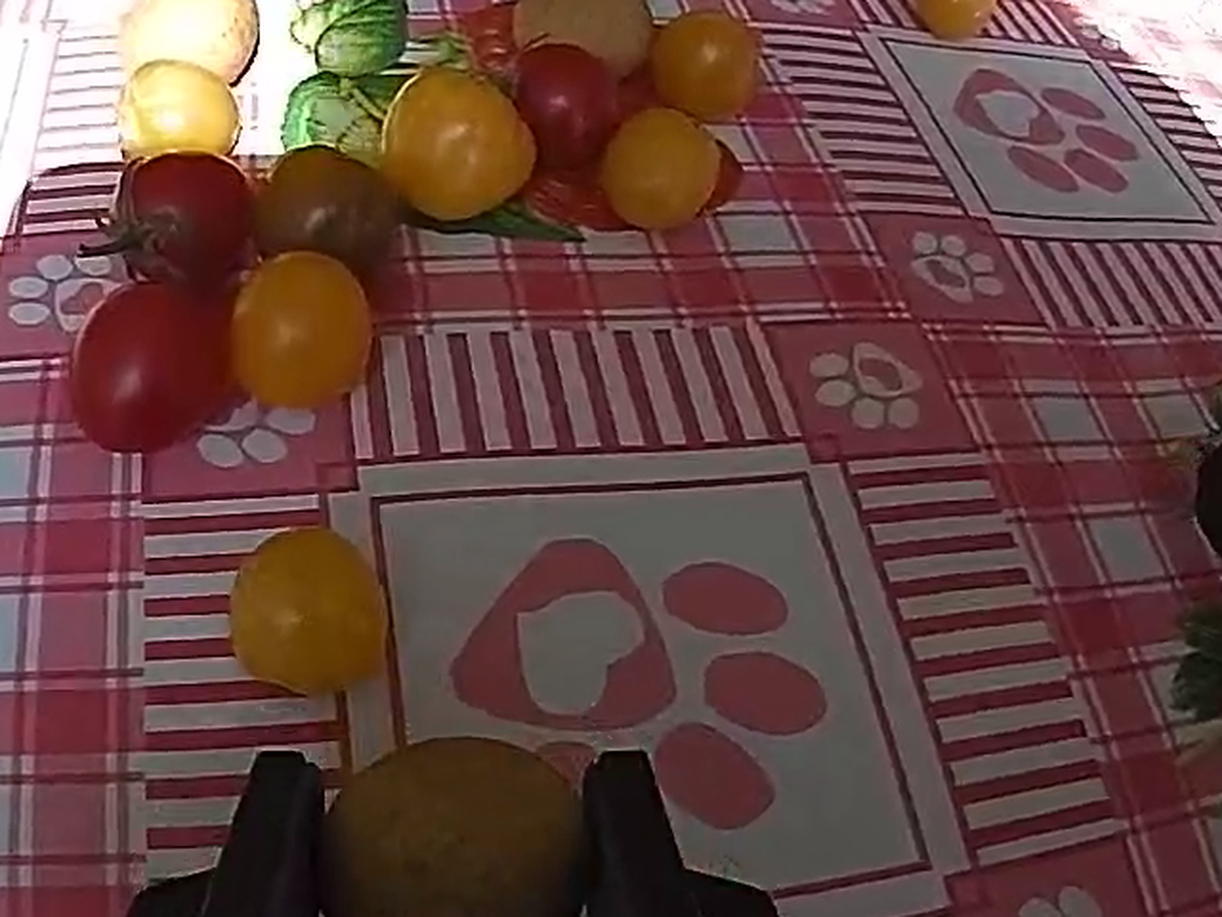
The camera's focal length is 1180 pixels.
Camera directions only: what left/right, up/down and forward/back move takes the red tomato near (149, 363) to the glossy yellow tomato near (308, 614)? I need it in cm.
right 2.3 / down 3.1 / back 1.7
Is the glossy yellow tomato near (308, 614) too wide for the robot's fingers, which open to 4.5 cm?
nope
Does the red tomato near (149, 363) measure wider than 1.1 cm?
yep
